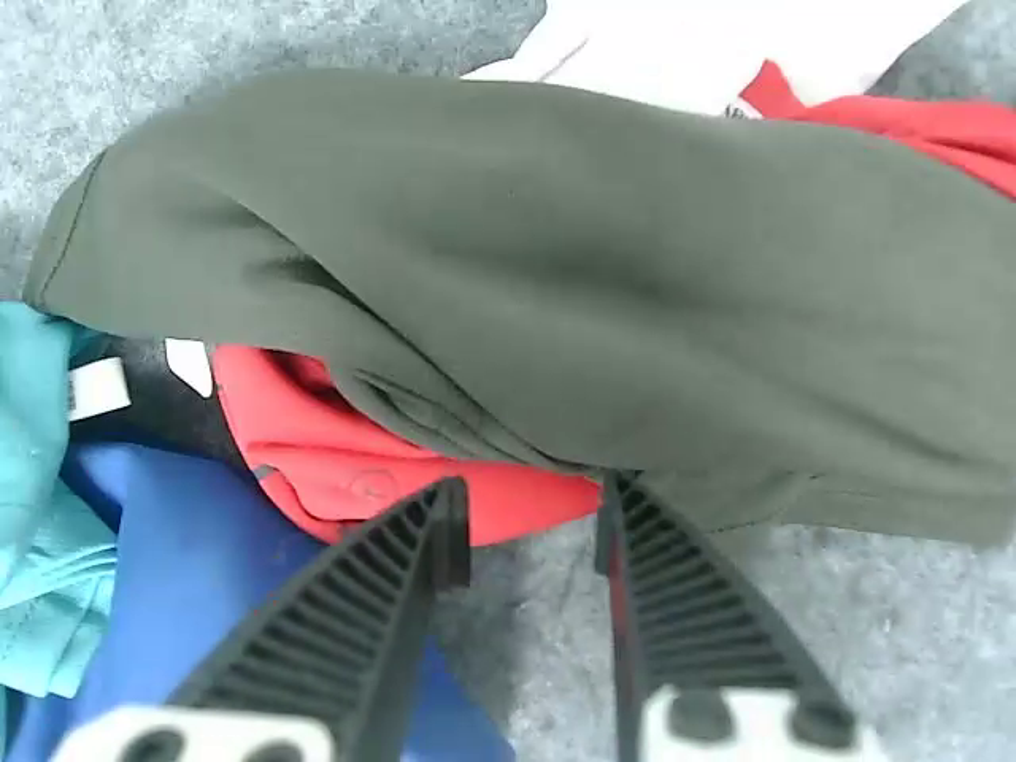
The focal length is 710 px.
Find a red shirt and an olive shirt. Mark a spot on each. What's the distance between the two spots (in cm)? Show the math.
Red shirt: pixel (381, 461), depth ≈ 14.8 cm
Olive shirt: pixel (602, 302), depth ≈ 14.3 cm
Offset in the image plane ≈ 5.5 cm
Depth offset = 14.8 - 14.3 = 0.5 cm
Distance = √(offset in the image plane² + depth offset²) = √(5.5² + 0.5²) = 5.5 cm
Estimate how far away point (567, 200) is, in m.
0.139
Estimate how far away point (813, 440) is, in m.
0.154
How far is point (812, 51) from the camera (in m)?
0.187
